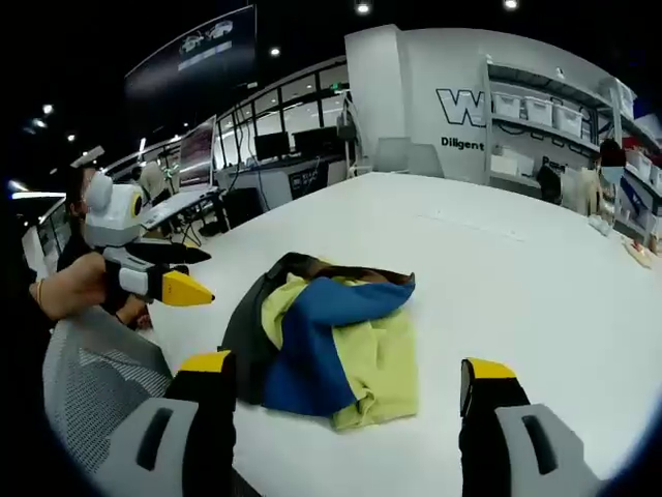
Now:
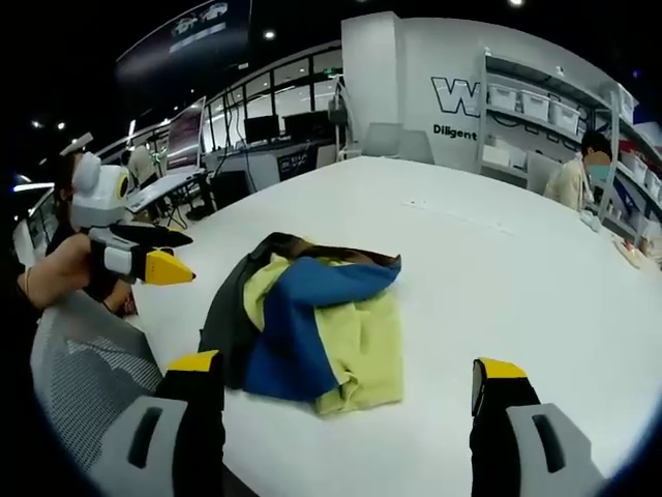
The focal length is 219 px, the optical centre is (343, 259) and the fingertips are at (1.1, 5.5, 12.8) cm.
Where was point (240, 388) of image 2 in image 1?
[258, 404]
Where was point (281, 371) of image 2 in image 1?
[300, 388]
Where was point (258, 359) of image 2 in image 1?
[276, 376]
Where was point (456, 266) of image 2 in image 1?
[469, 280]
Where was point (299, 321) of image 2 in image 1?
[317, 339]
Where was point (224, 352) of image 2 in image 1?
[239, 358]
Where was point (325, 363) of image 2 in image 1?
[343, 381]
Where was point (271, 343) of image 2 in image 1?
[290, 361]
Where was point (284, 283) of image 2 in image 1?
[302, 302]
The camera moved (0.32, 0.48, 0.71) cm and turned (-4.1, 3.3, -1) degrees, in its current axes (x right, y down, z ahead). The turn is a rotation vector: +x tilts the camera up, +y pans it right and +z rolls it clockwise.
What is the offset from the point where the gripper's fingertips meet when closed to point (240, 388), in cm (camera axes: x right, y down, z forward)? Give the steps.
In image 1: (258, 404)
Lens distortion: too large to triangulate
Depth ≈ 16.9 cm
Right of the camera ≈ -10.0 cm
Down from the camera ≈ 12.6 cm
From the fingertips = (right, down, depth) − fingertips = (-10.0, 12.6, 16.9) − (1.1, 5.5, 12.8) = (-11.1, 7.1, 4.1) cm
If I closed now, would that point be between the fingertips? no
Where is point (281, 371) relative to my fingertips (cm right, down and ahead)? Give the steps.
In image 1: (300, 388)
Lens distortion: too large to triangulate
Depth ≈ 17.3 cm
Right of the camera ≈ -5.5 cm
Down from the camera ≈ 10.1 cm
From the fingertips = (right, down, depth) − fingertips = (-5.5, 10.1, 17.3) − (1.1, 5.5, 12.8) = (-6.6, 4.6, 4.5) cm
If I closed now, would that point be between the fingertips? no
